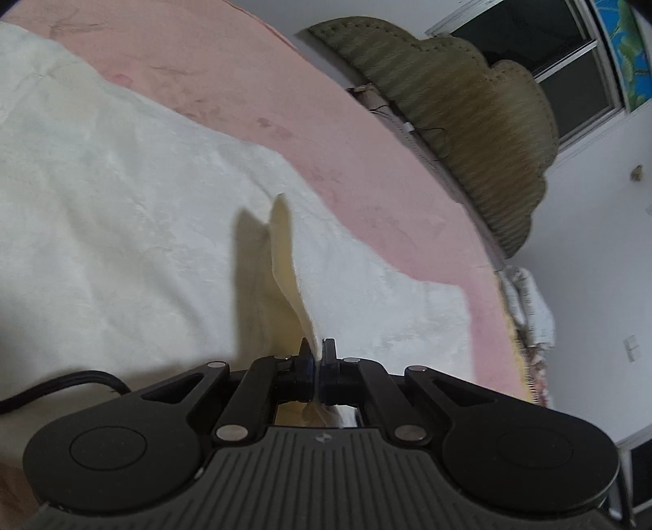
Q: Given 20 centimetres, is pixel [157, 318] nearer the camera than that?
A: Yes.
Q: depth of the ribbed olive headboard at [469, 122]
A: 133.4 centimetres.
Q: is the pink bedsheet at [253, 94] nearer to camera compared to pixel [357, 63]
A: Yes.
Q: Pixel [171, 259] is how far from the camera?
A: 15.2 centimetres.
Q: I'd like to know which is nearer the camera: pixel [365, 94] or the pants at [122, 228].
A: The pants at [122, 228].
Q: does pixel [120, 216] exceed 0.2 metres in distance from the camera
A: No.
